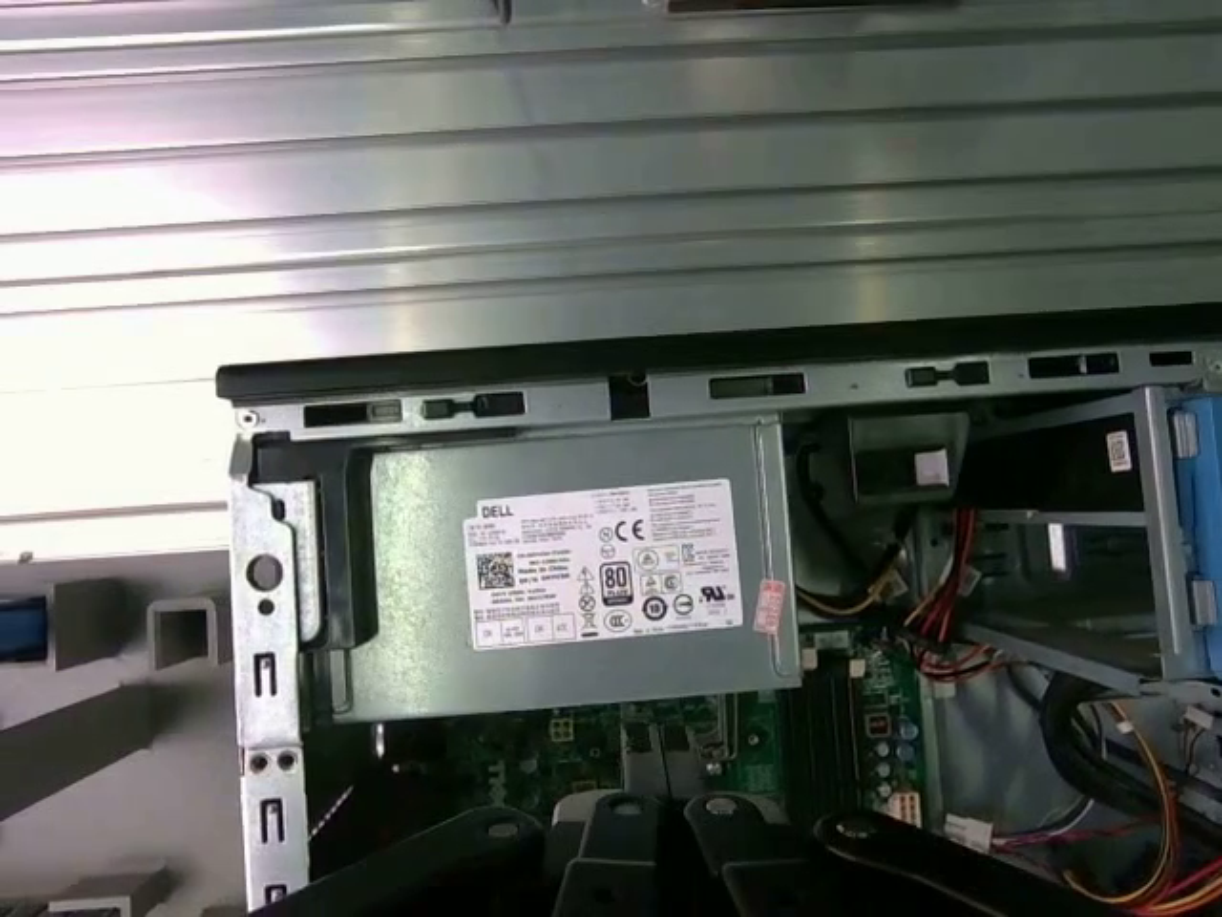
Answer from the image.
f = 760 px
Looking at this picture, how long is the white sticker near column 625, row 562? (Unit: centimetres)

7.7 cm

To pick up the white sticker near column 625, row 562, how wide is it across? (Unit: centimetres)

4.1 cm

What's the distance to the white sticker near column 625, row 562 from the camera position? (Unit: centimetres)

21.6 cm

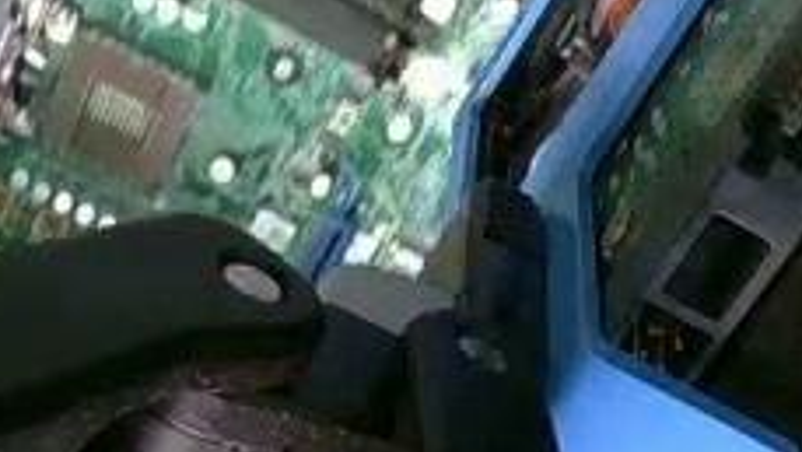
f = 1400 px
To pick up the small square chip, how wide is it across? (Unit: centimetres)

4.0 cm

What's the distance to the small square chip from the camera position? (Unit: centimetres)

42.6 cm

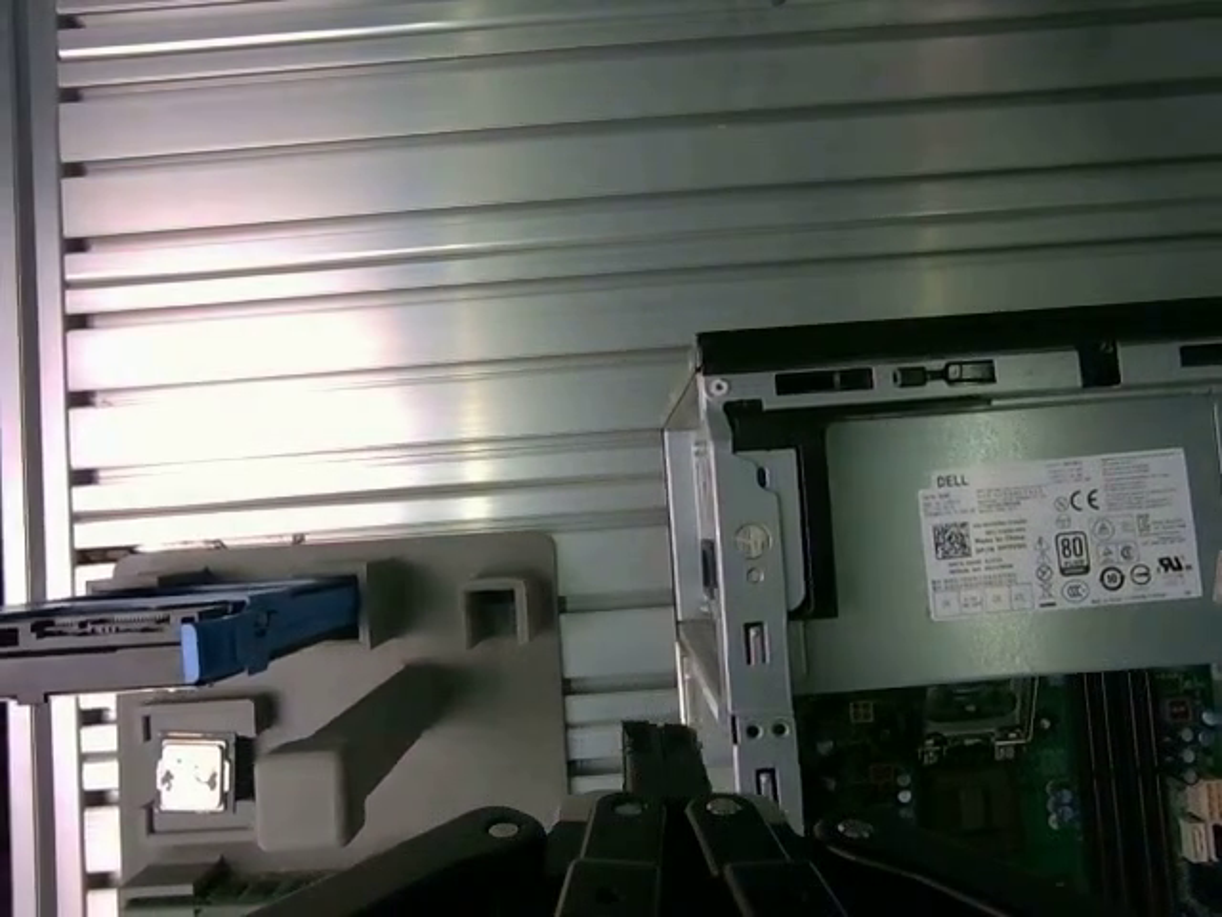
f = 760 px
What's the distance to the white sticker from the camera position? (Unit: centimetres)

21.2 cm

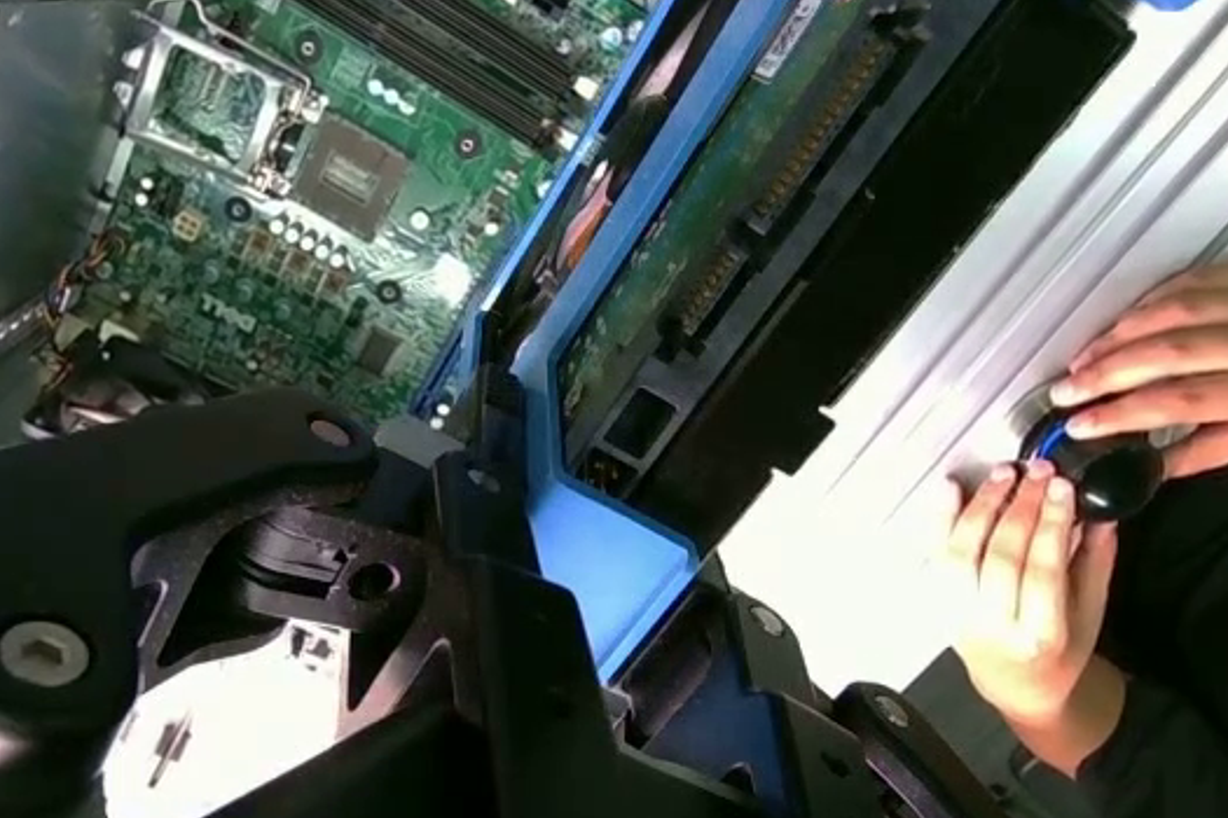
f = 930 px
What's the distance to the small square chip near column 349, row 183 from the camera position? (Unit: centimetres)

40.6 cm

